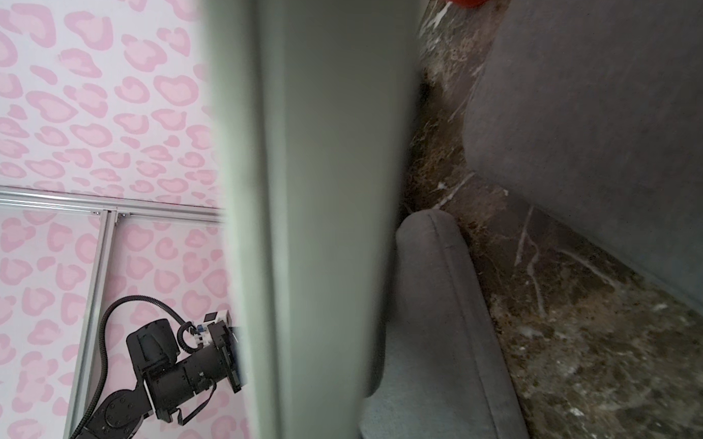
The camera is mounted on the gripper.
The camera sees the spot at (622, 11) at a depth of 18 cm.
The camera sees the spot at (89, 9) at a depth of 43 cm.
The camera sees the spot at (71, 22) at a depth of 44 cm.
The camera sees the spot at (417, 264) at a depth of 30 cm.
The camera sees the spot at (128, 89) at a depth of 55 cm.
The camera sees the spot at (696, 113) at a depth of 15 cm.
